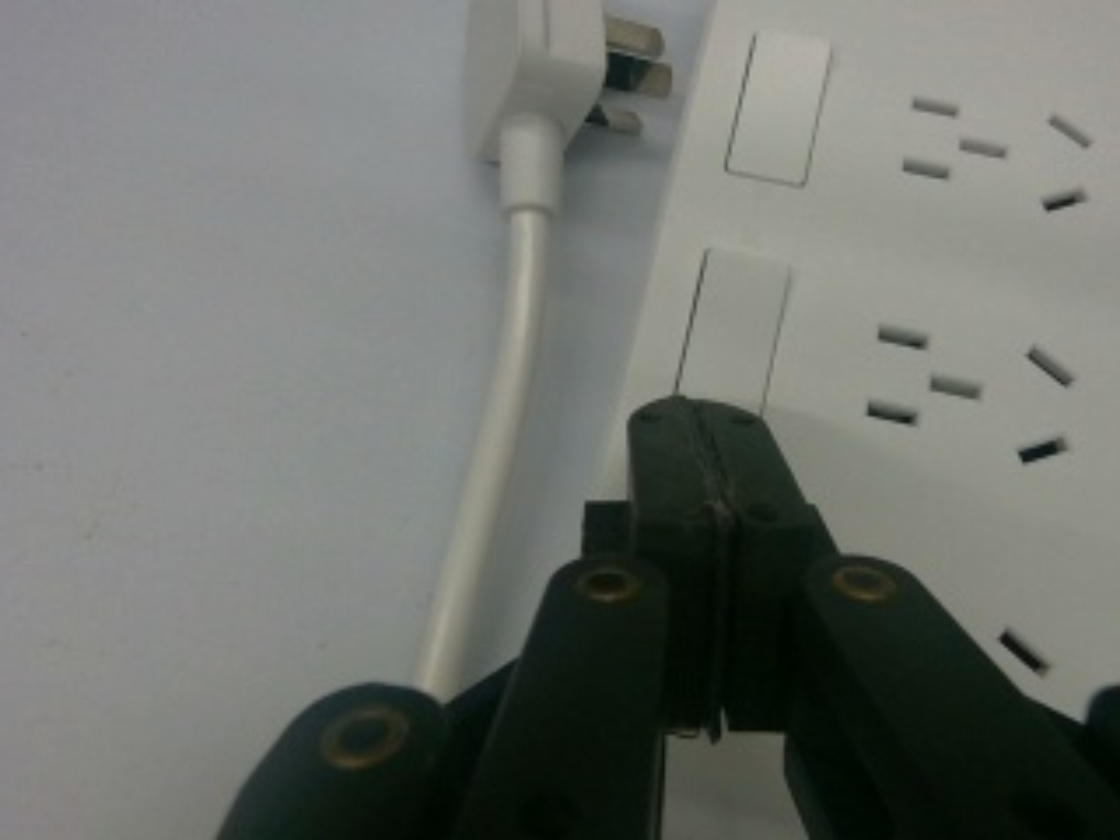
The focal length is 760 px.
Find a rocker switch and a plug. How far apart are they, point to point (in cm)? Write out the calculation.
Rocker switch: pixel (733, 327), depth ≈ 12.1 cm
Plug: pixel (558, 68), depth ≈ 12.7 cm
Gap in the image plane ≈ 5.3 cm
Depth gap = 12.7 - 12.1 = 0.6 cm
Distance = sqrt(gap in the image plane^2 + depth gap^2) = sqrt(5.3^2 + 0.6^2) = 5.3 cm
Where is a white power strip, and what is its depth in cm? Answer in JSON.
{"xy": [964, 299], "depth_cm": 12.2}
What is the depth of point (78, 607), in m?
0.14
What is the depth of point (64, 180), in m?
0.16
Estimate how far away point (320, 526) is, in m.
0.14
